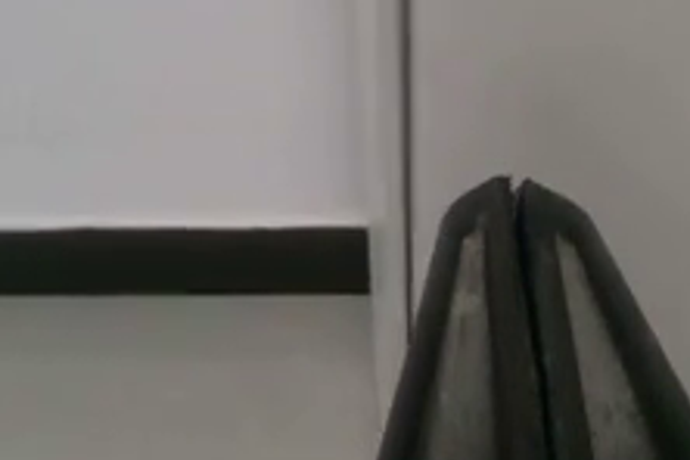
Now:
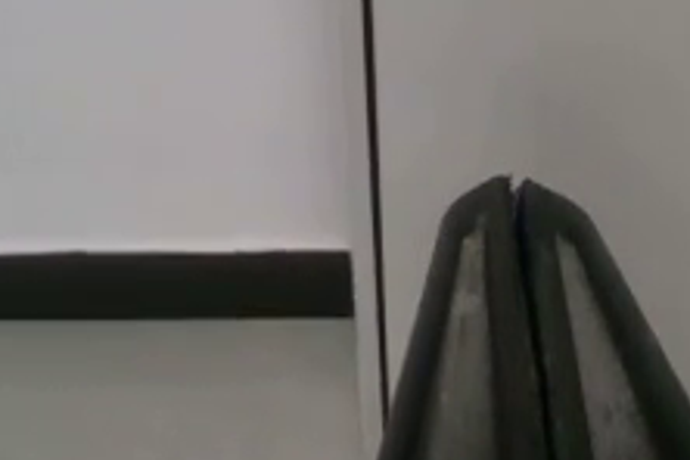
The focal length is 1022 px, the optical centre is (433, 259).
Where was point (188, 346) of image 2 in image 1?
[205, 320]
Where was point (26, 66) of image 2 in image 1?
[50, 43]
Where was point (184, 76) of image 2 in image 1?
[205, 52]
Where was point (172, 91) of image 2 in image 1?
[193, 68]
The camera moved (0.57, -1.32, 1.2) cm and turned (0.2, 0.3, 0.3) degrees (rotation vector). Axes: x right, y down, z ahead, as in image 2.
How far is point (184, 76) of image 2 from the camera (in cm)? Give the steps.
Same point in image 1: (205, 52)
Lens distortion: small
Corrected for the turn = (205, 52) rotated by (-0.2, -0.3, -0.3) degrees = (198, 57)
Parallax in y = 57 - 76 = -19 px
Pixels from centre = 57 - 259 = -202 px
Depth = (focal length * move down - pixels from centre * move ahead) / parallax = (1022 * (-1.32) - (-202) * 1.2) / (-19) = (-1349.04 - (-242.4)) / (-19) = -1106.64 / (-19) = 58.2 cm
